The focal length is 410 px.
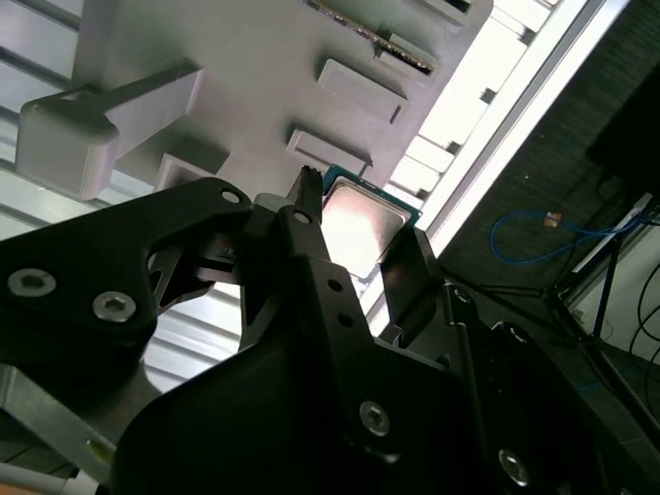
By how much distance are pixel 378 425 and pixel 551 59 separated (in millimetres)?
278

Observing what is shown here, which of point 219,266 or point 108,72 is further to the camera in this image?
point 108,72

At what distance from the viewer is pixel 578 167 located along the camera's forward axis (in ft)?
3.844

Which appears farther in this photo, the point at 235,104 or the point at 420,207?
the point at 420,207

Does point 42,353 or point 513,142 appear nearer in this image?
point 42,353

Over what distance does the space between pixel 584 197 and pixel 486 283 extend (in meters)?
0.396

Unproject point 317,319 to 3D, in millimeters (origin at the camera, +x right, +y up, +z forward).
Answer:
(-2, -14, 79)

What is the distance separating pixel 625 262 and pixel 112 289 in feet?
4.690

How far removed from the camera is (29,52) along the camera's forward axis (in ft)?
0.859

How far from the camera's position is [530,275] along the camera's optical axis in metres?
1.367

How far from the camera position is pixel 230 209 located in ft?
0.346

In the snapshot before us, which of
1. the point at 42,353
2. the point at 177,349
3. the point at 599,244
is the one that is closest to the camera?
the point at 42,353

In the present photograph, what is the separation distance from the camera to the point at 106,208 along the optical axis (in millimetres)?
86

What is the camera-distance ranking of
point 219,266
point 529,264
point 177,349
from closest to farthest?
point 219,266 < point 177,349 < point 529,264

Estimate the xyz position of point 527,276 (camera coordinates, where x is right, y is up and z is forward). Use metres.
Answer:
(0.669, -0.110, 1.370)

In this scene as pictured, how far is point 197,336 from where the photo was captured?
0.383 metres

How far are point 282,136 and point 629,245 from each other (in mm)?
1244

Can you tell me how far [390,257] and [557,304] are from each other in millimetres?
1231

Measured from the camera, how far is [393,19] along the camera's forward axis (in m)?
0.242

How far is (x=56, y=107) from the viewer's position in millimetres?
141

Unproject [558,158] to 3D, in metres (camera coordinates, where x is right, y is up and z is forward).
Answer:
(0.657, 0.246, 1.159)

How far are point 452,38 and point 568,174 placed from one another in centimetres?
112.9

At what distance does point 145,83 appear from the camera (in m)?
0.199
